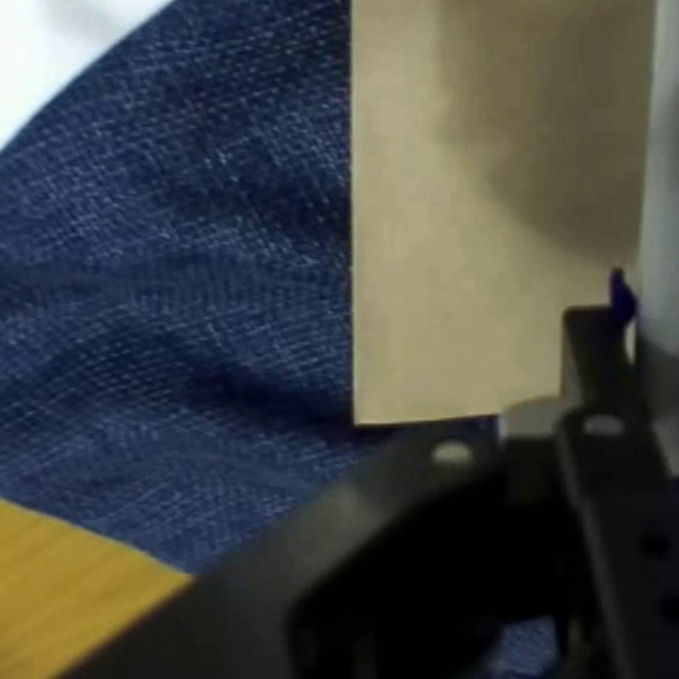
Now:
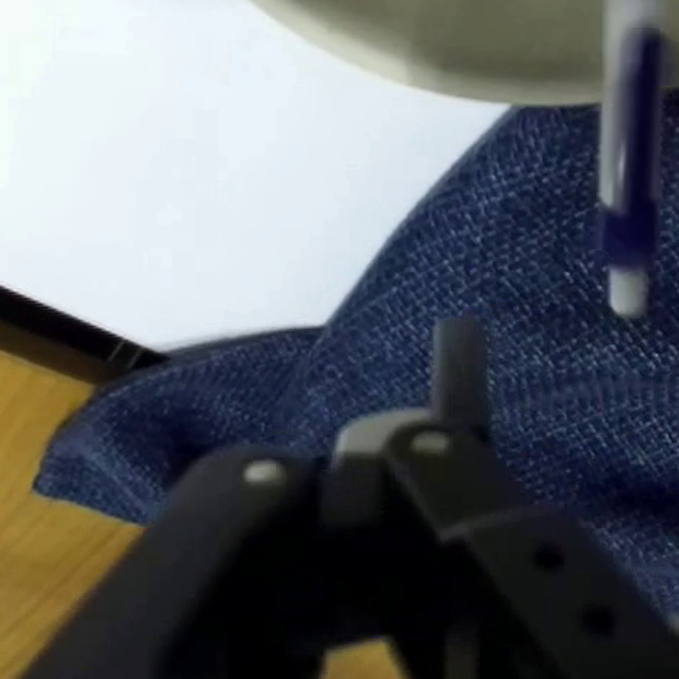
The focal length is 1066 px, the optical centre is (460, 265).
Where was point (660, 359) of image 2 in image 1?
[275, 249]
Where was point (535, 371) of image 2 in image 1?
[161, 243]
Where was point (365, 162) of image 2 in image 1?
[34, 19]
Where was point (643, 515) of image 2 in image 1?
[238, 402]
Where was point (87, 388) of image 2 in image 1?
out of view
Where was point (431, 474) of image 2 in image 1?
on the gripper
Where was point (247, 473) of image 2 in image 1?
on the gripper
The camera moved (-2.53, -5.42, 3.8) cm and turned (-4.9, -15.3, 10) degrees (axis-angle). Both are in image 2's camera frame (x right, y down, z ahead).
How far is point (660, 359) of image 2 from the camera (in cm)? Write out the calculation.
Match in image 1: (275, 249)
Lens distortion: small
Without the rotation = (275, 249) rotated by (4.9, 15.3, -10) degrees = (552, 165)
Disparity in y = 165 - 359 = -194 px
Pixels from centre = 165 - 265 = -100 px
Depth = (focal length * move down - pixels from centre * move ahead) / disparity = (1066 * (-5.42) - (-100) * 3.8) / (-194) = (-5777.72 - (-380)) / (-194) = -5397.72 / (-194) = 27.8 cm
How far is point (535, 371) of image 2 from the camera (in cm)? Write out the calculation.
Match in image 1: (161, 243)
Lens distortion: small
Without the rotation = (161, 243) rotated by (4.9, 15.3, -10) degrees = (444, 180)
Disparity in y = 180 - 371 = -191 px
Pixels from centre = 180 - 265 = -85 px
Depth = (focal length * move down - pixels from centre * move ahead) / disparity = (1066 * (-5.42) - (-85) * 3.8) / (-191) = (-5777.72 - (-323)) / (-191) = -5454.72 / (-191) = 28.6 cm
